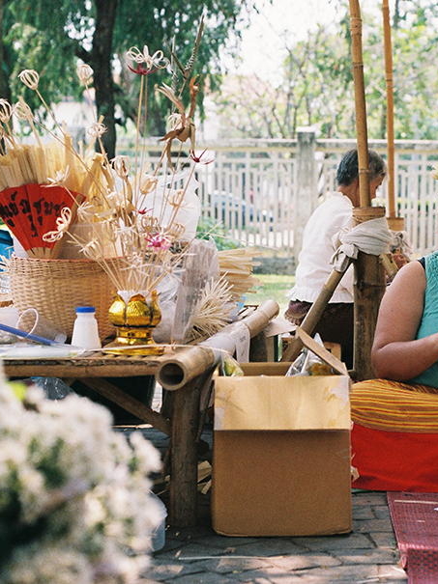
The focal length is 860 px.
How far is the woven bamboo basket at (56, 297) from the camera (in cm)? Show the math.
Edges: (10, 291), (116, 291)
Physical size ≈ 35.2 cm
Apparent size = 116 - 10 = 106 px
Distance = focal length × physical size / apparent size = 860 × 35.2 / 106 = 285.6 cm
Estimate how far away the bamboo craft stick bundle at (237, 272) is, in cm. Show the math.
Edges: (240, 248), (240, 296)
Physical size ≈ 21.5 cm
Apparent size = 296 - 248 = 48 px
Distance = focal length × physical size / apparent size = 860 × 21.5 / 48 = 385.2 cm
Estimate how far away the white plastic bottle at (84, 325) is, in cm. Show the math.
Edges: (87, 306), (87, 349)
Physical size ≈ 13.6 cm
Apparent size = 349 - 306 = 43 px
Distance = focal length × physical size / apparent size = 860 × 13.6 / 43 = 272.0 cm
